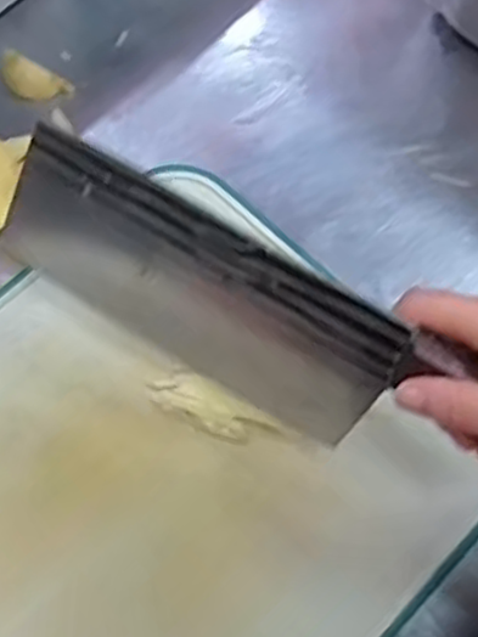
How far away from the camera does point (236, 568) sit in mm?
463

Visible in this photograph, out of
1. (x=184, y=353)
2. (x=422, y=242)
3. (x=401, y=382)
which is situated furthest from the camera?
(x=422, y=242)

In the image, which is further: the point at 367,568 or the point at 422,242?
the point at 422,242

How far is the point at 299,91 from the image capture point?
1.899ft

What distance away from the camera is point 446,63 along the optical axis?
598 millimetres

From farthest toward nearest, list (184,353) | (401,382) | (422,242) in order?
(422,242)
(184,353)
(401,382)

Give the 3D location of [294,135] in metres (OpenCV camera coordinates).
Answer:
(0.036, -0.120, 0.567)

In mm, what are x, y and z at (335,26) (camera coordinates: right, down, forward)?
(66, -203, 597)

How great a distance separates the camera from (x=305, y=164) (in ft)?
1.841

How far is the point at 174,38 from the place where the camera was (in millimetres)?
587

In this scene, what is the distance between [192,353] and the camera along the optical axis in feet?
1.471

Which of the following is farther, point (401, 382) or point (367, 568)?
point (367, 568)

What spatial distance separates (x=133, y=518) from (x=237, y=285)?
0.478 feet

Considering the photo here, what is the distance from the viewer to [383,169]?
0.563 m

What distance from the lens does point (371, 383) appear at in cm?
41.9

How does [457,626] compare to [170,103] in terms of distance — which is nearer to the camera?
[457,626]

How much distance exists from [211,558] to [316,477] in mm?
69

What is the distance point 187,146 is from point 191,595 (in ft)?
0.878

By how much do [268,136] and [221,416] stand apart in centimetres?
19.3

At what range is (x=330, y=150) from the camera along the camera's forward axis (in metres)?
0.568

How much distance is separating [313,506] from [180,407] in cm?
8.5

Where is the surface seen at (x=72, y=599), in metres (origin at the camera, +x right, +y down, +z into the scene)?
(-0.086, 0.142, 0.452)

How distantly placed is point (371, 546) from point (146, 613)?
0.119m
